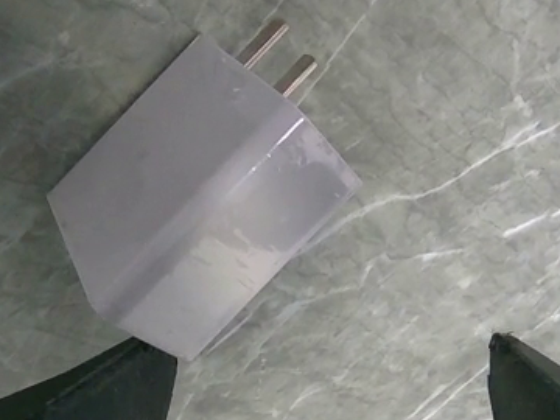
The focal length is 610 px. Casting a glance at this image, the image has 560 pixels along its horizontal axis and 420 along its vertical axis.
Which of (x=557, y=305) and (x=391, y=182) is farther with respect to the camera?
(x=557, y=305)

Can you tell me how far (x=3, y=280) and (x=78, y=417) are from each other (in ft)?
0.259

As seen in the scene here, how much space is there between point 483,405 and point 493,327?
0.060 metres

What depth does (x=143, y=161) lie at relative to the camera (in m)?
0.140

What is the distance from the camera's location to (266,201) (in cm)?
12.4

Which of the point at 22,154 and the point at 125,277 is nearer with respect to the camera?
the point at 125,277

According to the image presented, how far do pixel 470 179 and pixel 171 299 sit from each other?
0.141 metres

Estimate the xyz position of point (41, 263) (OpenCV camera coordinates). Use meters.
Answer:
(-0.063, 0.015, 0.169)

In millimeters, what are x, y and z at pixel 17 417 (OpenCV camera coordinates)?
(-38, 31, 91)

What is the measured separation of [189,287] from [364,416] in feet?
0.565

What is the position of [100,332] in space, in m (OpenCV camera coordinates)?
(-0.053, 0.037, 0.187)

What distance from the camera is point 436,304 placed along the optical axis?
25.3 centimetres

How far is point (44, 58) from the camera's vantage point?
147 mm

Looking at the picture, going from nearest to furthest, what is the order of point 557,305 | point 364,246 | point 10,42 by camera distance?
point 10,42
point 364,246
point 557,305

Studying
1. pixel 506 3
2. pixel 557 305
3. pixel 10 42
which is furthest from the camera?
pixel 557 305

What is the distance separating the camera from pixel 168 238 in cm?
12.1

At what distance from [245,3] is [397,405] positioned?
0.195m

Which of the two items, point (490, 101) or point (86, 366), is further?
point (490, 101)

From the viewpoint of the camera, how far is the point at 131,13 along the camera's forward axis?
15.1 centimetres

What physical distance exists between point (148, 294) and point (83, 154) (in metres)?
0.053

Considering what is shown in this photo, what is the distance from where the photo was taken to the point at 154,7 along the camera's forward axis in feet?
0.499

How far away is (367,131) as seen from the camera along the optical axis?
0.195 meters

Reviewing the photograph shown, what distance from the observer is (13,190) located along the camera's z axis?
0.516 ft
